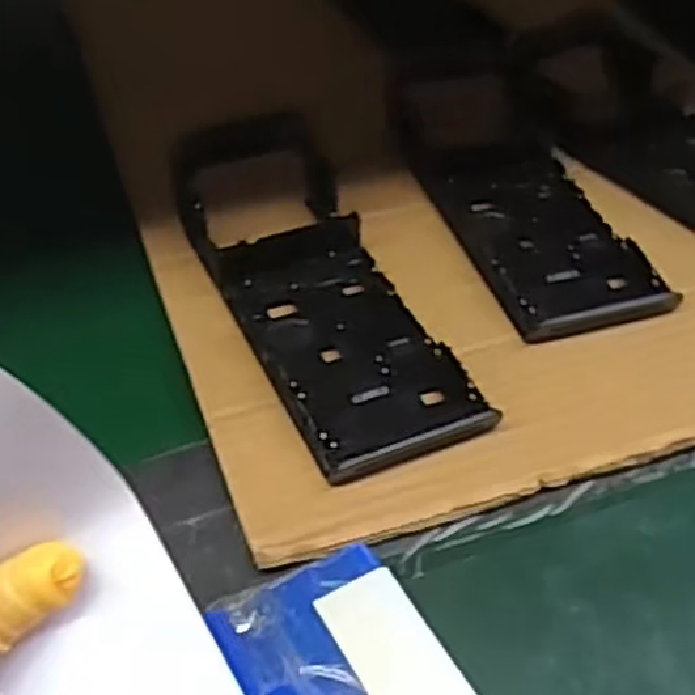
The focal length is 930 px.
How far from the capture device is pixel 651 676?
0.32 meters

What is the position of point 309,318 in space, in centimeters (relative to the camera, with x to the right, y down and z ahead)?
(-1.8, -1.3, 43.2)

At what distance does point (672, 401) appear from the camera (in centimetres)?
39.8

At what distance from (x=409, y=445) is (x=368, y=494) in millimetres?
27

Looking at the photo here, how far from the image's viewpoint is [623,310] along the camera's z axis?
43.2 cm

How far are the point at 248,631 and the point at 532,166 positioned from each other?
316 mm

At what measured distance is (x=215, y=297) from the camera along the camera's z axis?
0.45m

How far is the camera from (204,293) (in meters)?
0.46

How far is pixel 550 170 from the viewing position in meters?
0.52

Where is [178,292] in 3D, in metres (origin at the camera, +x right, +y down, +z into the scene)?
(-0.084, -0.027, 0.458)

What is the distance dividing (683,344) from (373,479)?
0.16m

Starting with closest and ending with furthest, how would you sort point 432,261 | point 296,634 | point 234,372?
point 296,634 < point 234,372 < point 432,261

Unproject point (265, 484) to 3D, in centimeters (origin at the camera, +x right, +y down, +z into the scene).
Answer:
(-3.3, 5.5, 36.7)

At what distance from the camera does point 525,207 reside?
19.60 inches

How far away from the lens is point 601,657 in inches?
12.89

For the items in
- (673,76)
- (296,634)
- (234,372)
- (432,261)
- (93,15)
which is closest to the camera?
(296,634)

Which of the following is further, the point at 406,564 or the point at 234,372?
the point at 234,372

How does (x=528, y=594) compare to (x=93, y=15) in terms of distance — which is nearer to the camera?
(x=528, y=594)

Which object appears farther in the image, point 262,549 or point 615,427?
point 615,427

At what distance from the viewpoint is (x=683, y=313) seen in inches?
17.15

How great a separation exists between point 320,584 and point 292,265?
17.6 cm

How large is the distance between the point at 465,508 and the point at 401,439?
38 mm

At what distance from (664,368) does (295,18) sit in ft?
1.41
